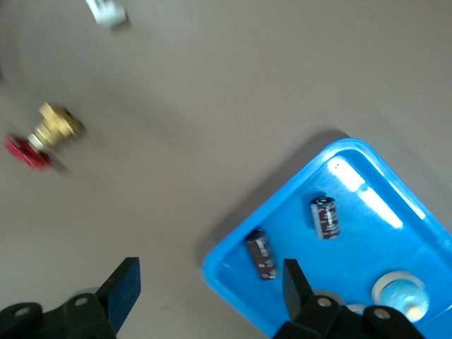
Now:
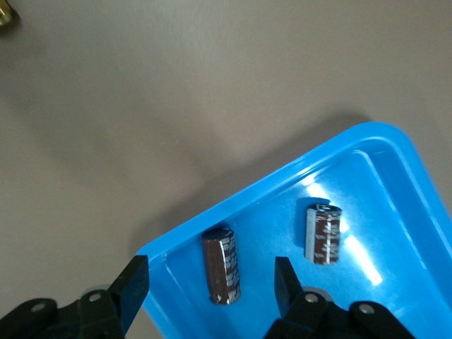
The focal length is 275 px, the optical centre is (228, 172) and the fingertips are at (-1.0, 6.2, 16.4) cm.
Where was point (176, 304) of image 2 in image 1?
[237, 286]
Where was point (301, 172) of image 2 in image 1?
[301, 181]
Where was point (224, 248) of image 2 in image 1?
[260, 244]
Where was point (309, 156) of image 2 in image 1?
[304, 171]
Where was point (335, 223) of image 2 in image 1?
[331, 210]
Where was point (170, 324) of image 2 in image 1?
[237, 300]
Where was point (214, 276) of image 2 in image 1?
[258, 263]
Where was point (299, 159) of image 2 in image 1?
[299, 173]
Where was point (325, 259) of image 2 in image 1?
[330, 235]
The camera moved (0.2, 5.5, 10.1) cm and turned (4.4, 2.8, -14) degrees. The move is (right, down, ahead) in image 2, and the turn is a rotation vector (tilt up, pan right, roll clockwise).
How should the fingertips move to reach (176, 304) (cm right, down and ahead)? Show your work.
In image 1: (237, 286)
Lens distortion: small
Without the rotation = (237, 286) rotated by (-4.4, -2.8, 14) degrees = (192, 309)
Parallax in x = 192 - 176 = 16 px
Pixels from centre = 192 - 228 = -36 px
Depth = (focal length × move right - pixels from centre × move ahead) / parallax = (275 × 0.2 - (-36) × 10.1) / 16 = (55 - (-363.6)) / 16 = 418.6 / 16 = 26.2 cm
Right of the camera = (x - centre x) × depth / focal length = (176 - 228) × 26.2 / 275 = -5.0 cm
Down from the camera = (y - centre y) × depth / focal length = (304 - 172) × 26.2 / 275 = 12.6 cm
Offset = (right, down, depth) - fingertips = (-5.0, 12.6, 26.2) - (-1.0, 6.2, 16.4) = (-4.0, 6.4, 9.8) cm
Is that point where the fingertips would close? no
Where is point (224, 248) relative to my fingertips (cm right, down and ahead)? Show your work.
In image 1: (260, 244)
Lens distortion: small
Without the rotation = (260, 244) rotated by (-4.4, -2.8, 14) degrees = (226, 271)
Parallax in y = 271 - 248 = 23 px
Pixels from centre = 271 - 172 = 99 px
Depth = (focal length × move down - pixels from centre × move ahead) / parallax = (275 × 5.5 - 99 × 10.1) / 23 = (1512.5 - 999.9) / 23 = 512.6 / 23 = 22.3 cm
Right of the camera = (x - centre x) × depth / focal length = (224 - 228) × 22.3 / 275 = -0.3 cm
Down from the camera = (y - centre y) × depth / focal length = (248 - 172) × 22.3 / 275 = 6.2 cm
Offset = (right, down, depth) - fingertips = (-0.3, 6.2, 22.3) - (-1.0, 6.2, 16.4) = (0.7, 0.0, 5.9) cm
Is that point where the fingertips would close? no
